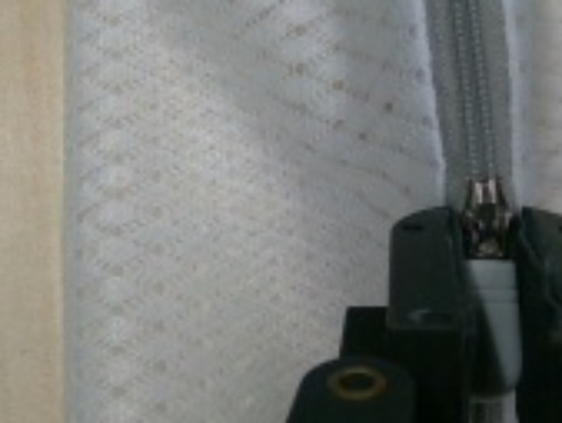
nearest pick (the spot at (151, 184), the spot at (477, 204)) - The spot at (477, 204).
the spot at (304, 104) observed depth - 12.0 cm.
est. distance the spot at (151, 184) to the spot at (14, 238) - 2.5 cm.
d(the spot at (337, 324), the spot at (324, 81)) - 4.0 cm.
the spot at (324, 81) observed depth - 12.0 cm.
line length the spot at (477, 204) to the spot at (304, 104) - 3.6 cm.
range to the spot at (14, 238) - 13.8 cm.
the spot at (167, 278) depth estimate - 13.4 cm.
